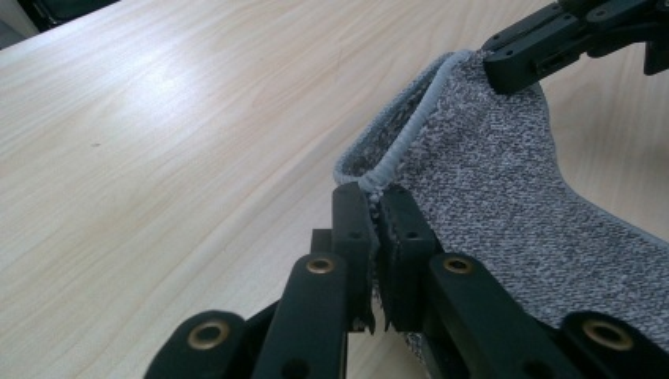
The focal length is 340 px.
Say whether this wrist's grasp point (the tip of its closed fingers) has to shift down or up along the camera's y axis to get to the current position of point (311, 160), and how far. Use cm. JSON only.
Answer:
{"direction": "up", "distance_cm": 2.6}

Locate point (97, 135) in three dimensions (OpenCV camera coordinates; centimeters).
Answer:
(-14.9, -3.4, 21.2)

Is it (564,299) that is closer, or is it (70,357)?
(70,357)

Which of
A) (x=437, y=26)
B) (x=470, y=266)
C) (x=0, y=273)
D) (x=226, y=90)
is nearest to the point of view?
(x=470, y=266)

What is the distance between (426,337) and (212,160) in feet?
0.56

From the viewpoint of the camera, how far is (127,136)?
0.698ft

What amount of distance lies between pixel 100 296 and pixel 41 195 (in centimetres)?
7.4

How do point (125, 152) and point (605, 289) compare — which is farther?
point (125, 152)

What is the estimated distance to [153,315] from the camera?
0.515 ft

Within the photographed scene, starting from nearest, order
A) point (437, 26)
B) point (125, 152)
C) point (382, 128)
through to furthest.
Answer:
point (382, 128), point (125, 152), point (437, 26)

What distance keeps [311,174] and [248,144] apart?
4.6 cm

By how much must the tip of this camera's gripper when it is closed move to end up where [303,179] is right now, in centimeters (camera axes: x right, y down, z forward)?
(-2.8, -1.4, 9.0)

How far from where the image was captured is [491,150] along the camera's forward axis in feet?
0.59

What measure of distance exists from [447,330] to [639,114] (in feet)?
0.97

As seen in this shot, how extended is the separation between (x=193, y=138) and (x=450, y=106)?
15.4 cm

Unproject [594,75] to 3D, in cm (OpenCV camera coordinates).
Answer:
(21.2, -9.4, 27.8)

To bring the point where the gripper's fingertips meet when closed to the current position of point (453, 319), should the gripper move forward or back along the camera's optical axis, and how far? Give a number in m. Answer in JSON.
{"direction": "back", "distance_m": 0.054}

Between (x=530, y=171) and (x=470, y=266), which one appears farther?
(x=530, y=171)

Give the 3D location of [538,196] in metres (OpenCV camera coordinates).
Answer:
(0.112, 0.004, 0.187)

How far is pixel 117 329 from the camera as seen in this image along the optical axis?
0.15m

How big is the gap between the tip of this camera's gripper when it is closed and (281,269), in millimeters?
77

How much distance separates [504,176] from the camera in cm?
18.1

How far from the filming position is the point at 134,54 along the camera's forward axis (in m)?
0.26

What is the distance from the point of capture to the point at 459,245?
0.17 meters

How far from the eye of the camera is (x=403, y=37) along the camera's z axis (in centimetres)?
28.9

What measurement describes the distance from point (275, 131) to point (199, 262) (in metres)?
0.10

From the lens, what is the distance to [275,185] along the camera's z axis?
0.20 metres
